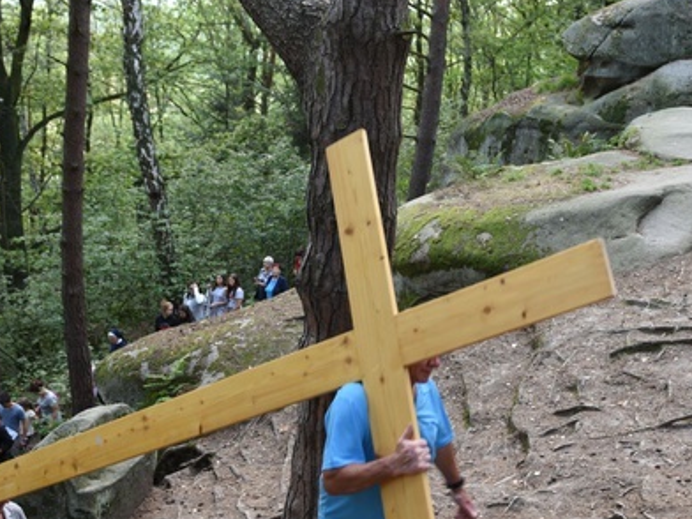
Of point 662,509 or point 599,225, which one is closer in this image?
point 662,509

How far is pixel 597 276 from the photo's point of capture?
2.85 m

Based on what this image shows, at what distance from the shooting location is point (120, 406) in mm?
9592

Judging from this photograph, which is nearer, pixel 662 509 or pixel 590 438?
pixel 662 509

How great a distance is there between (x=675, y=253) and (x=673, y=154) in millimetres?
3071

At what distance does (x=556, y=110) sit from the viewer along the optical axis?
19256 millimetres

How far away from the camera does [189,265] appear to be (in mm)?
20621

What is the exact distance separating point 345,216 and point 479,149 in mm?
17385

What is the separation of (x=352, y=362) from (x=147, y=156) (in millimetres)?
17045

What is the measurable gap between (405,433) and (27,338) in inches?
765

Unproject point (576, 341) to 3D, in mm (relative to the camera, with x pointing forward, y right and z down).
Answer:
(9120, 2345, 834)

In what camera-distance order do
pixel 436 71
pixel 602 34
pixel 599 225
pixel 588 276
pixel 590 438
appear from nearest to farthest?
pixel 588 276, pixel 590 438, pixel 599 225, pixel 436 71, pixel 602 34

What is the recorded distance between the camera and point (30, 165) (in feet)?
103

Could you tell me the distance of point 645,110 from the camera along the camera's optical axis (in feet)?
57.8

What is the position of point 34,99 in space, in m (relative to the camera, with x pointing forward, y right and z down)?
(25.29, -8.27, -4.23)

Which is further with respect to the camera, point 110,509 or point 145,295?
point 145,295

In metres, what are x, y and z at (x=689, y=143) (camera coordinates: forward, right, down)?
(13.26, 5.07, -1.71)

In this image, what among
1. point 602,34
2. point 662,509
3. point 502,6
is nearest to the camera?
point 662,509

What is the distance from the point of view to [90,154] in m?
28.5

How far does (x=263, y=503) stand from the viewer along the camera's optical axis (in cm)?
824

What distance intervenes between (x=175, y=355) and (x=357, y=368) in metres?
8.69

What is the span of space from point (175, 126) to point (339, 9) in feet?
108

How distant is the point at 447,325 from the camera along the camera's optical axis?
3.27m
